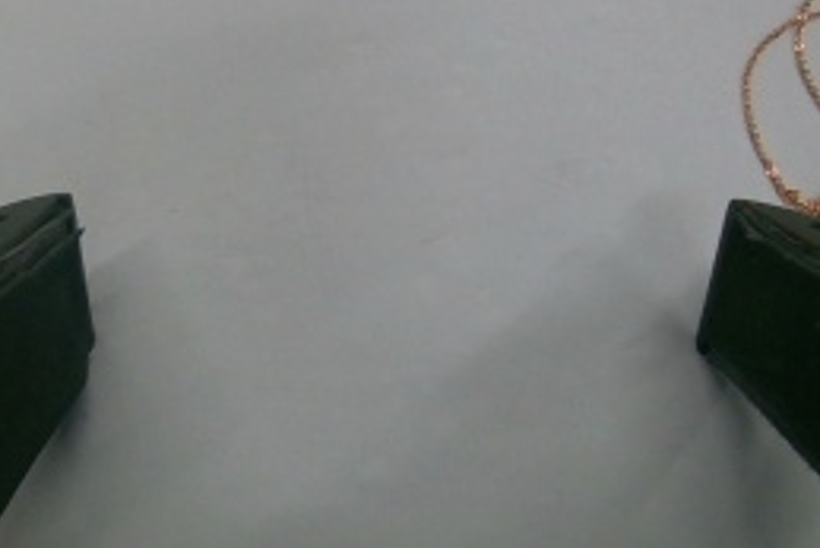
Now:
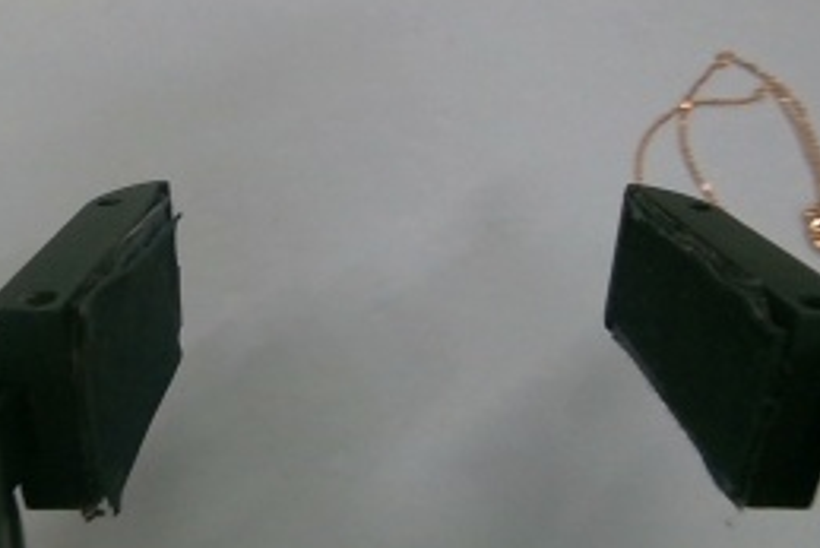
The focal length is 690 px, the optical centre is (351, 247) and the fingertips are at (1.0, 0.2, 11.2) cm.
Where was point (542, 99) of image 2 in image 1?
[621, 14]
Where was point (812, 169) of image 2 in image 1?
out of view
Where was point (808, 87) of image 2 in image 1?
out of view
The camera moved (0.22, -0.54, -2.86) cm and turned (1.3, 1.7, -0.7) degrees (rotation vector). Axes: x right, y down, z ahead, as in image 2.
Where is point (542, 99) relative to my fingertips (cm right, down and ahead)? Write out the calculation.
Match in image 1: (621, 14)
Lens distortion: small
Corrected for the turn = (621, 14) rotated by (-1.3, -1.7, 0.7) degrees = (598, 37)
Parallax in y = 37 − 99 = -62 px
Pixels from centre = 37 − 247 = -210 px
Depth = (focal length × move down − pixels from centre × move ahead) / parallax = (690 × (-0.54) − (-210) × (-2.86)) / (-62) = (-372.6 − 600.6) / (-62) = -973.2 / (-62) = 15.7 cm
Right of the camera = (x − centre x) × depth / focal length = (542 − 351) × 15.7 / 690 = 4.3 cm
Down from the camera = (y − centre y) × depth / focal length = (99 − 247) × 15.7 / 690 = -3.4 cm
Offset = (right, down, depth) − fingertips = (4.3, -3.4, 15.7) − (1.0, 0.2, 11.2) = (3.3, -3.6, 4.5) cm
Would the fingertips close on that exact spot? no
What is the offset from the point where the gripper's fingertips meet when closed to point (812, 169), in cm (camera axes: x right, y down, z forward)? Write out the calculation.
Match in image 1: out of view, so can't triangulate
Estimated depth ≈ 15.0 cm
Right of the camera = (x − centre x) × depth / focal length = (812 − 351) × 15.0 / 690 = 10.0 cm
Down from the camera = (y − centre y) × depth / focal length = (169 − 247) × 15.0 / 690 = -1.7 cm
Offset = (right, down, depth) − fingertips = (10.0, -1.7, 15.0) − (1.0, 0.2, 11.2) = (9.0, -1.9, 3.8) cm
Would the fingertips close on that exact spot? no
